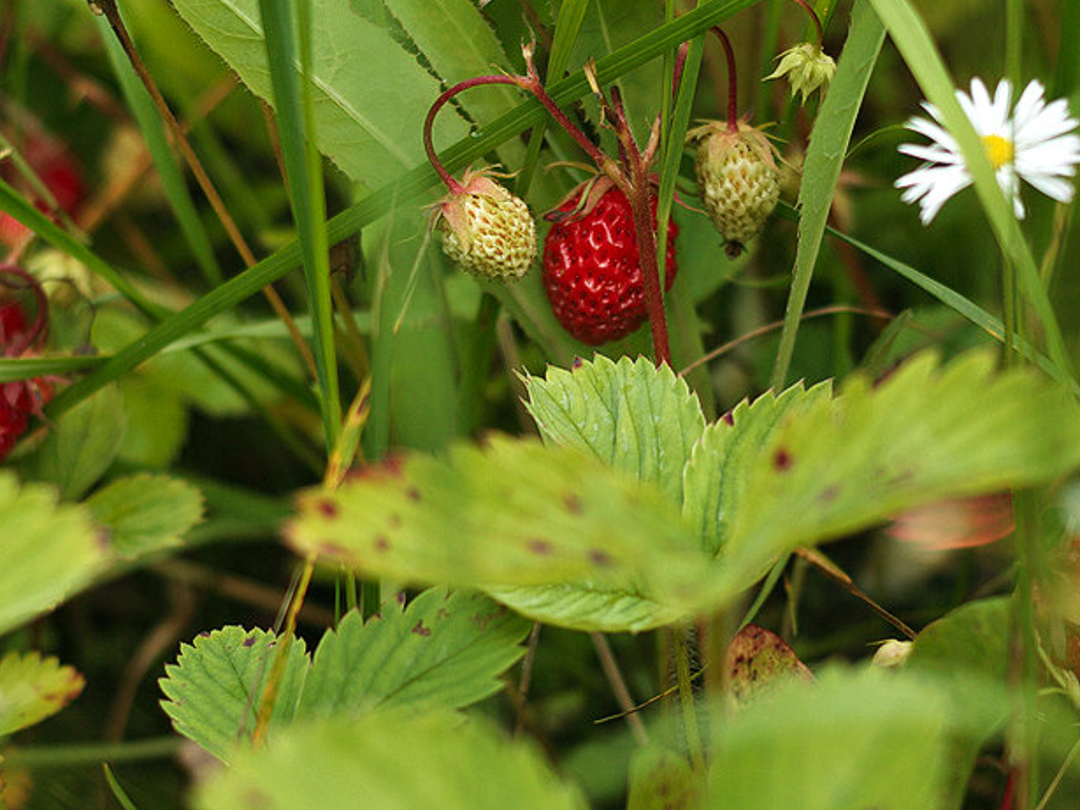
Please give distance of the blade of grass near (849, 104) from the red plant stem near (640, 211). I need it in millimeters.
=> ~21 millimeters
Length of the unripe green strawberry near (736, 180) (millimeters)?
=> ~13 millimeters
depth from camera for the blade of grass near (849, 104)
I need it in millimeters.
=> ~152 millimeters
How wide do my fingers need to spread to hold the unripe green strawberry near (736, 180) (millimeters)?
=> ~8 millimeters
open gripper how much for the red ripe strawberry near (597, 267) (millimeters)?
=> ~13 millimeters
